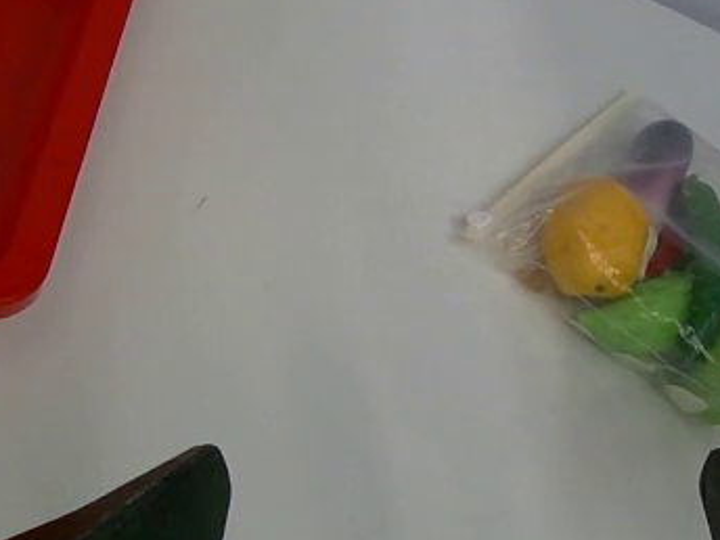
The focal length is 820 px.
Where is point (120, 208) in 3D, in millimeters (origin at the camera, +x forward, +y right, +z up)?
(398, -108, 27)

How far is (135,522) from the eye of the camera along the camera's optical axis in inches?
4.38

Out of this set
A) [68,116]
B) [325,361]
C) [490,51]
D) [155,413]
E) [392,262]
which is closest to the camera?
[68,116]

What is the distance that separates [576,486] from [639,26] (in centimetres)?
46.5

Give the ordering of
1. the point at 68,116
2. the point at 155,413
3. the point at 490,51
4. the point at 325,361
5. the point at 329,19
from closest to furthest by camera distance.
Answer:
the point at 68,116
the point at 155,413
the point at 325,361
the point at 329,19
the point at 490,51

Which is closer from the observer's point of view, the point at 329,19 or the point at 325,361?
the point at 325,361

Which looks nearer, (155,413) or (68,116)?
(68,116)

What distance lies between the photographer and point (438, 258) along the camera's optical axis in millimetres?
480

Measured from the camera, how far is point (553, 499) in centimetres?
43.6

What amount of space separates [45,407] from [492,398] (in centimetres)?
22.8

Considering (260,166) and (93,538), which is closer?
(93,538)

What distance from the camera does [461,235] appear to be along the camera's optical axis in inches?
19.64

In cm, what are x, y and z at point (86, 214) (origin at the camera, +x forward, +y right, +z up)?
(38.9, -12.0, 2.3)

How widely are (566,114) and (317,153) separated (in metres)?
0.233

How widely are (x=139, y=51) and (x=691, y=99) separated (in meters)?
0.497

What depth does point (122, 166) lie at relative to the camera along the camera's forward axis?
0.410 metres

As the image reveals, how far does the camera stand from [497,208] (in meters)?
0.524

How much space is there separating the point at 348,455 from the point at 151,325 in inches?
4.22

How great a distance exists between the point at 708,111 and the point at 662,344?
0.338 metres

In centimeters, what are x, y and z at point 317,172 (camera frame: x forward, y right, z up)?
(46.6, -2.2, 5.2)

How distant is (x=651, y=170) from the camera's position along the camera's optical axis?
57.4 cm

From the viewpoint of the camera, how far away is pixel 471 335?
1.521 ft

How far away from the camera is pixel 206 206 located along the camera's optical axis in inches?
16.56
